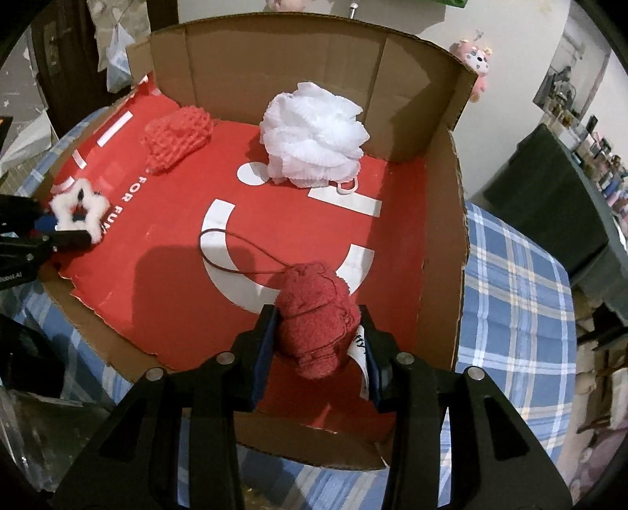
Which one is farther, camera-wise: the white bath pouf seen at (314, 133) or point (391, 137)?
point (391, 137)

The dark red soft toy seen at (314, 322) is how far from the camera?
~3.9 inches

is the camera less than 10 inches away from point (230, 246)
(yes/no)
yes

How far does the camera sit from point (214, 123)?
~10.0 inches

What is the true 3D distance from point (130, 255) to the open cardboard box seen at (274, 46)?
~9.0 inches

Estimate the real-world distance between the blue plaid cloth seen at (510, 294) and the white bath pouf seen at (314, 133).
~9.3 inches

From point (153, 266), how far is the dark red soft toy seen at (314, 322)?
~5.4 inches

